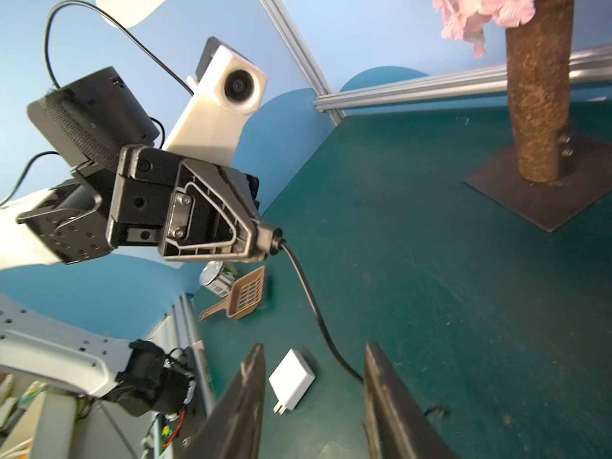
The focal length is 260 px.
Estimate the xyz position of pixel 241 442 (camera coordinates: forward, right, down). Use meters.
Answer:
(0.074, -0.018, 0.054)

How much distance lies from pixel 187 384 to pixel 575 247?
62.1 cm

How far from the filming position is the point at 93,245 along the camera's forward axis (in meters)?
0.251

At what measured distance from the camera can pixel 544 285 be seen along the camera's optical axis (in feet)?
0.942

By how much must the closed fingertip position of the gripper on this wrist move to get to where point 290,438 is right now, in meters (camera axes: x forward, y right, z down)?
(0.265, -0.027, 0.216)

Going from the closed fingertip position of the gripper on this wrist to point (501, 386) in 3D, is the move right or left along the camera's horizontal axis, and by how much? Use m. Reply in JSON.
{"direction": "right", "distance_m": 0.190}

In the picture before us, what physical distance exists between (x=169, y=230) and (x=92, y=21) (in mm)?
671

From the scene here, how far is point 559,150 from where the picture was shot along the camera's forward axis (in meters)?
0.304

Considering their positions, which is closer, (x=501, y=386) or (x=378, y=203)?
(x=501, y=386)

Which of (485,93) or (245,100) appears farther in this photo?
(485,93)

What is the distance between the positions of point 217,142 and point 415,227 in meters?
0.363

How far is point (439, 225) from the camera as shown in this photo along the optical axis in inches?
16.12

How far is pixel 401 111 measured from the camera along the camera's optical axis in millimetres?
667

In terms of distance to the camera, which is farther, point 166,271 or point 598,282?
point 166,271

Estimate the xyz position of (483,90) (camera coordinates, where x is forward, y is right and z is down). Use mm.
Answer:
(447, 319, -233)

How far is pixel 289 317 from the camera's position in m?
0.488

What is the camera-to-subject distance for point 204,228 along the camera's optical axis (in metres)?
0.169

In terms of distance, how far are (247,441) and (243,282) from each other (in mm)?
550

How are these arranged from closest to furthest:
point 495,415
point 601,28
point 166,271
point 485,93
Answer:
1. point 495,415
2. point 601,28
3. point 485,93
4. point 166,271

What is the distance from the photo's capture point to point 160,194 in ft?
0.563

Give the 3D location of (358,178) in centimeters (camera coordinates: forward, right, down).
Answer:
(61.0, 12.7, -11.5)

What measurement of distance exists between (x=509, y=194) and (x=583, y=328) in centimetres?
18.0

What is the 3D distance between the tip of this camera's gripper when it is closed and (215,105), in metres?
0.153

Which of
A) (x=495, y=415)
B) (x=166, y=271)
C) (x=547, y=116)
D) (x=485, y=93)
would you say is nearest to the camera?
(x=495, y=415)

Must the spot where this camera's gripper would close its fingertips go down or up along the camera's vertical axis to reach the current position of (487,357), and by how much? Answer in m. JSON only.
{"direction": "down", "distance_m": 0.082}

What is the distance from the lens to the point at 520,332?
0.913 ft

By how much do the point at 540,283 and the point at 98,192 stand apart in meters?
0.456
